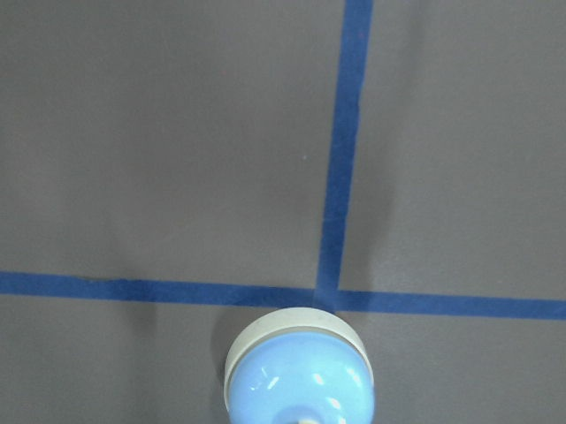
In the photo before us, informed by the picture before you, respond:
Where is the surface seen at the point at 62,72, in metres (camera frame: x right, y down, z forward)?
(-0.077, -0.049, 0.142)

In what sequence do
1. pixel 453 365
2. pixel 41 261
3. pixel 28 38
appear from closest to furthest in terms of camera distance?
pixel 28 38 → pixel 41 261 → pixel 453 365

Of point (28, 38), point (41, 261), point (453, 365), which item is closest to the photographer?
point (28, 38)

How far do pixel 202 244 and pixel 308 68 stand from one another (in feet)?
0.257

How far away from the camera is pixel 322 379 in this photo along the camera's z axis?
0.487 feet

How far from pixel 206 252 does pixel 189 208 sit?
1.9 cm

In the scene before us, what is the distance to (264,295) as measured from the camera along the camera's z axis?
0.565ft

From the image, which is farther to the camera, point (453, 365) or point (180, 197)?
point (453, 365)

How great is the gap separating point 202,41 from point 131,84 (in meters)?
0.029

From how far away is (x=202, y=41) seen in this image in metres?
0.142

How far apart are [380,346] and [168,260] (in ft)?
0.329

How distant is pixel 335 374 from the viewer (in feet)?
0.492

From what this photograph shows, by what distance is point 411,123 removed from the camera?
0.509 feet

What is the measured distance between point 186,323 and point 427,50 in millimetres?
143

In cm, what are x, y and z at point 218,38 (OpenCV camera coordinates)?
(-2.2, -6.1, 14.2)

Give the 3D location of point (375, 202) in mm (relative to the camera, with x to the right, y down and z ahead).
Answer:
(37, -4, 164)

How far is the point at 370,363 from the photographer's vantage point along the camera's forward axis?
0.186m

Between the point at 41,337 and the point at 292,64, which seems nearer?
the point at 292,64

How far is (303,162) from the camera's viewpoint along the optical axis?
0.515 feet

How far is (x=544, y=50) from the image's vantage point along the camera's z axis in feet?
0.492

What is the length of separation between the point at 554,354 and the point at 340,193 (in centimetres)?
13.1

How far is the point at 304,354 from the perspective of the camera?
5.96 inches

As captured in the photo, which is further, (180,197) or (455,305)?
(455,305)
